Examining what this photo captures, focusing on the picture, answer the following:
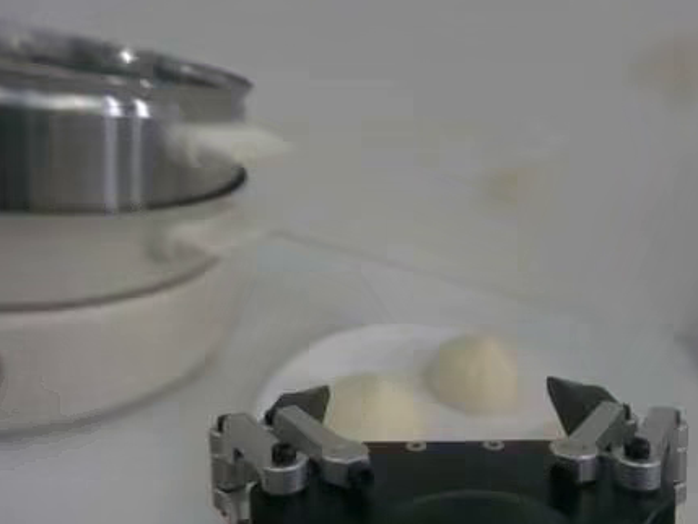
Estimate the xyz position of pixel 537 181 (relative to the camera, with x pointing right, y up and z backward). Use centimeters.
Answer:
(22.6, 9.6, -62.0)

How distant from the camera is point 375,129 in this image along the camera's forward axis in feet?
2.184

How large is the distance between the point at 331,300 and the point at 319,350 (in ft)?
0.404

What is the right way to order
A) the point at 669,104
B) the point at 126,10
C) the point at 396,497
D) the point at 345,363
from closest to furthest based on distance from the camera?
1. the point at 396,497
2. the point at 345,363
3. the point at 669,104
4. the point at 126,10

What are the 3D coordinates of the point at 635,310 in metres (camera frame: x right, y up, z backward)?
(0.354, -0.059, -0.624)

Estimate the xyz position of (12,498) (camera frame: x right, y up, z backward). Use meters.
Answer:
(-0.169, -0.120, -0.292)

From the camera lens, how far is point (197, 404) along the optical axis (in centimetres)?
38.2

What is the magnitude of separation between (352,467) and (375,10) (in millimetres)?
598

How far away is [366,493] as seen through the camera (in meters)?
0.144

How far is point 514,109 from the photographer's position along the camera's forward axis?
1.992 ft

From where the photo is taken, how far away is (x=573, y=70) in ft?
1.888

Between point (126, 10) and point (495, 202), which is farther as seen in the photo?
point (126, 10)

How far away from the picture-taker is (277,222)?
0.718 m

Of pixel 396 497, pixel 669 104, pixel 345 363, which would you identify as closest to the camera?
pixel 396 497

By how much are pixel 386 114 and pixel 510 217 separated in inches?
7.75

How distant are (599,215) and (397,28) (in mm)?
325

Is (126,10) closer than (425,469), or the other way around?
(425,469)

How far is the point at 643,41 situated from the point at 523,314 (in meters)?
0.340

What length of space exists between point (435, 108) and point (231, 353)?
14.91 inches

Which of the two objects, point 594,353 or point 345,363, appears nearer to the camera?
point 345,363

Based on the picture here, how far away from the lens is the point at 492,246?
65.9 cm

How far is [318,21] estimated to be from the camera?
65.6cm

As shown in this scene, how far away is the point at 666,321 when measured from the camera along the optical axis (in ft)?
2.019
